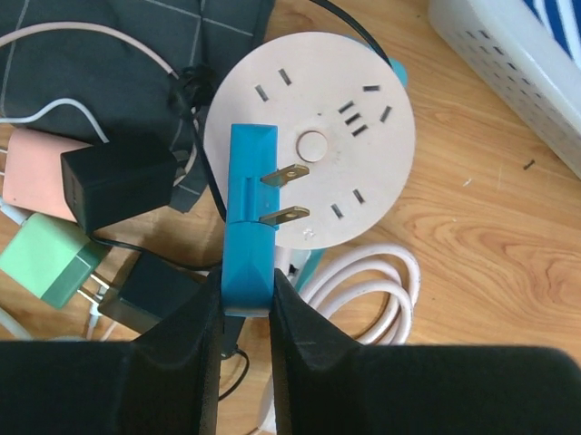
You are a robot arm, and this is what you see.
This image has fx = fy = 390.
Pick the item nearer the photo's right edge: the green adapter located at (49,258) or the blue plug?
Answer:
The blue plug
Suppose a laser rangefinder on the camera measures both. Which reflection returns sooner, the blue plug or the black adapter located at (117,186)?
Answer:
The blue plug
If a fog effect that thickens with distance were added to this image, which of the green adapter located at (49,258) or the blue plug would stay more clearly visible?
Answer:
The blue plug
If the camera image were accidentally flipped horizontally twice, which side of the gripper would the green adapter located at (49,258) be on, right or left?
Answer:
Left
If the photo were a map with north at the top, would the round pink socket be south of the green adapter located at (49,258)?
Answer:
No
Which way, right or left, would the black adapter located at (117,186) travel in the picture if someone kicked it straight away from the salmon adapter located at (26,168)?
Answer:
Right
